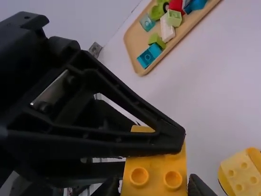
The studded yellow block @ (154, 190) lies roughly 1.3 cm from the fingertips.
